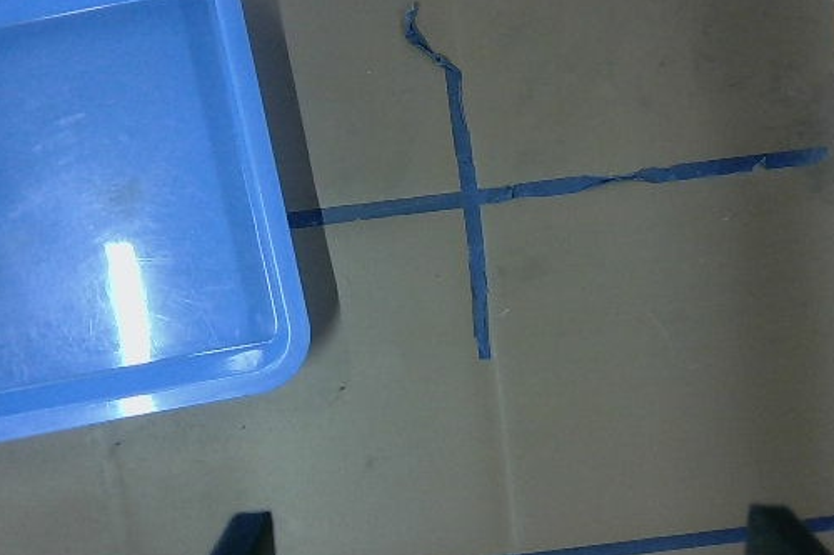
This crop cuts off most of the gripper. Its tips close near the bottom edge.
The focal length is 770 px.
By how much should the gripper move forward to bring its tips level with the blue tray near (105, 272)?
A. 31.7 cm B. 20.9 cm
A. 31.7 cm
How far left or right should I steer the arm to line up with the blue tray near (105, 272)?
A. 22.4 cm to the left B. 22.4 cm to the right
A. 22.4 cm to the left
